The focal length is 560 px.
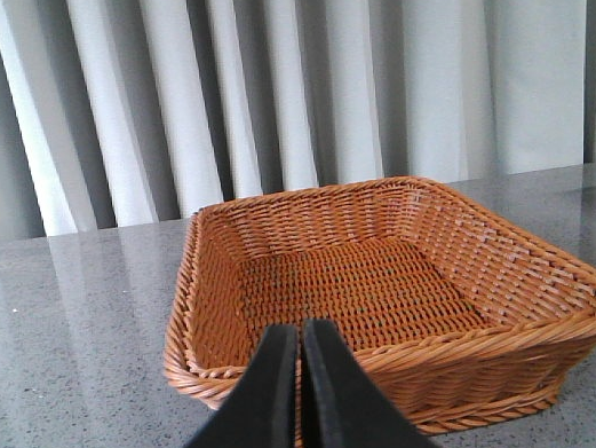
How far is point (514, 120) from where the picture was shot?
2.446 feet

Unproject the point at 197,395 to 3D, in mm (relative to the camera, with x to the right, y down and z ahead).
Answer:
(-44, 75, 248)

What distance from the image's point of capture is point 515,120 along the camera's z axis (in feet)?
2.442

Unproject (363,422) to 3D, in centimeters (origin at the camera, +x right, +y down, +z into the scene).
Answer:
(0.9, 2.6, 7.5)

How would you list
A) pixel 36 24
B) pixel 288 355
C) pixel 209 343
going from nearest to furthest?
pixel 288 355 < pixel 209 343 < pixel 36 24

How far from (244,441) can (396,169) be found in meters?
0.742

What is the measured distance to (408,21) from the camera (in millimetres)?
706

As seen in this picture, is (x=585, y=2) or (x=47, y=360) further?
(x=585, y=2)

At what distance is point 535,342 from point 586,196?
47.8cm

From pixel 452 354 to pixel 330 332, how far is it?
0.533ft

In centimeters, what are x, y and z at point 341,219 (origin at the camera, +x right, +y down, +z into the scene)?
(4.4, -0.5, 56.5)

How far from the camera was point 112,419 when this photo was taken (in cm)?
34.6

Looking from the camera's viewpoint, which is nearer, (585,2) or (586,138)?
(585,2)

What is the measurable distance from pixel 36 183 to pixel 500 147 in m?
0.622

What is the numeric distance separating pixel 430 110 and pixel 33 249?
0.533 metres

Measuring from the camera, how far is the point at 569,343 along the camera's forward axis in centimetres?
26.5

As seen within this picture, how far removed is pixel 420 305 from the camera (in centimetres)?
42.1

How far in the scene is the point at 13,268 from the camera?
2.098ft

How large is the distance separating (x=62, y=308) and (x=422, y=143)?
0.491m

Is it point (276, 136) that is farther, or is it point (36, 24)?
point (276, 136)

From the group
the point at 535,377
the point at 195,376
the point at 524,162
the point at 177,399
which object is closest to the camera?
the point at 195,376

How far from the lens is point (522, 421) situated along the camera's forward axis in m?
0.302

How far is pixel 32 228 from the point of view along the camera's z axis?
0.776 m
